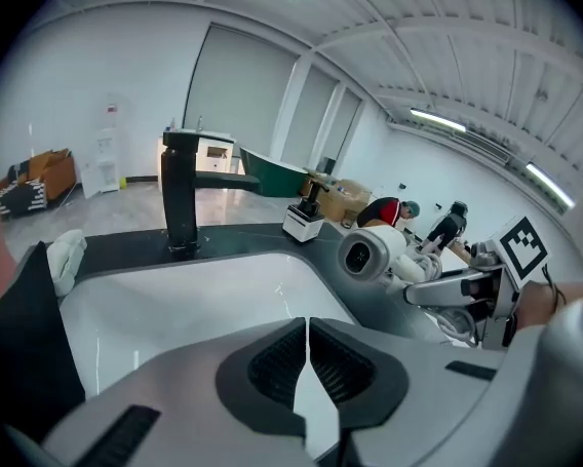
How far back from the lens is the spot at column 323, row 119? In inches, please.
111.6 in.
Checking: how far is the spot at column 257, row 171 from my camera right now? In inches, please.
89.3 in.
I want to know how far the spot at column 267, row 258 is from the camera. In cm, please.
29.5 cm.
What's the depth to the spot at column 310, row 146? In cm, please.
311.4 cm.
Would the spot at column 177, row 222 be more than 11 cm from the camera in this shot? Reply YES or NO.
YES.
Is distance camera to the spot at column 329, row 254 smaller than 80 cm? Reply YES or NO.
YES.
